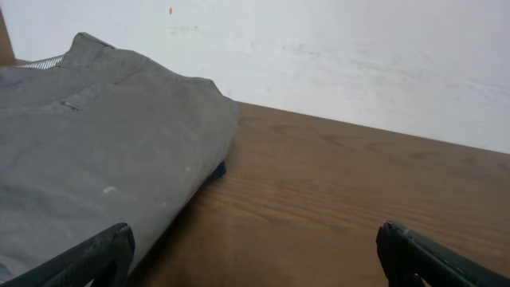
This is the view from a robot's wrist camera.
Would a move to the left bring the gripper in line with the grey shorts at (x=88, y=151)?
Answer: Yep
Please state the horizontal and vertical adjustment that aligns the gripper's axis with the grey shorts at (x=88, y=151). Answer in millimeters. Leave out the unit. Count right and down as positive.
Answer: -139, 27
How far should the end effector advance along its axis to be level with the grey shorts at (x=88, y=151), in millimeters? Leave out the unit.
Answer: 117
